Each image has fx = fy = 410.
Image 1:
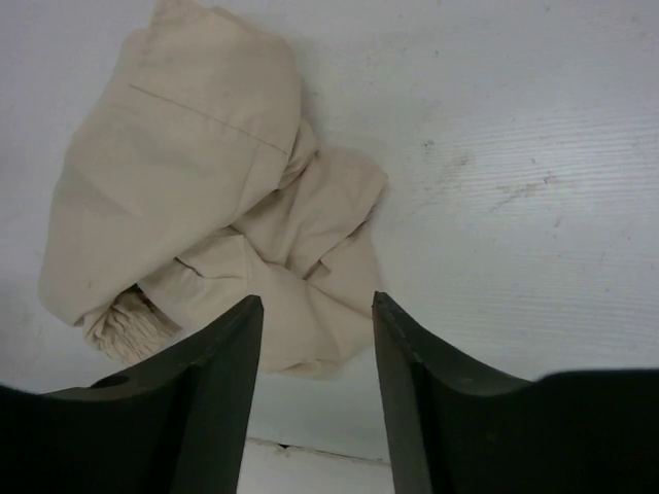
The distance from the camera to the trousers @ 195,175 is 11.1 inches.
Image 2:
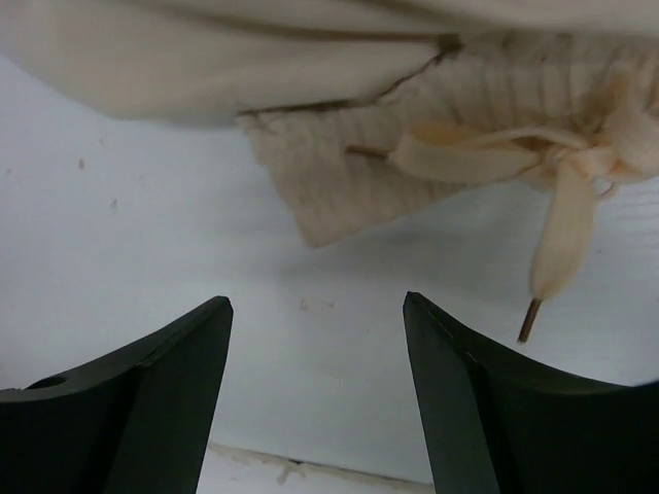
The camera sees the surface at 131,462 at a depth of 3.0 inches.
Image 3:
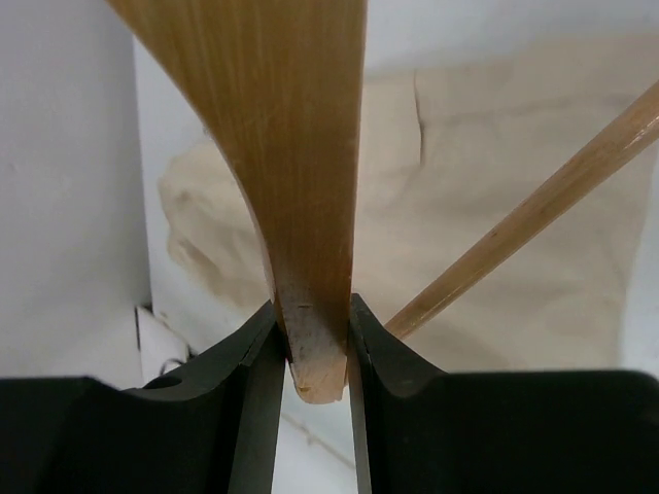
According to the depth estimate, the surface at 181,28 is 2.1 inches from the camera.
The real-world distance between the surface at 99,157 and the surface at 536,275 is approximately 28.0 inches.
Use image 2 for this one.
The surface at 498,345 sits 3.7 inches from the camera.
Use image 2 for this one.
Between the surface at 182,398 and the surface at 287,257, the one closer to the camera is the surface at 182,398.
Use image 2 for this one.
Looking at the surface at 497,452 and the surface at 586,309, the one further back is the surface at 586,309.
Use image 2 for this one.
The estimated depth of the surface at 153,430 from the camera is 3.4 inches.
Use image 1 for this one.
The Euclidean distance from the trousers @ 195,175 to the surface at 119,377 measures 8.8 inches.
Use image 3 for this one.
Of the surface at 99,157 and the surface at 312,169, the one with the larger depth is the surface at 99,157.
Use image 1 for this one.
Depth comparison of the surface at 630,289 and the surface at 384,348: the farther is the surface at 630,289.
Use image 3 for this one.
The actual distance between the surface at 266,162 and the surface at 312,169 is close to 0.3 inches.
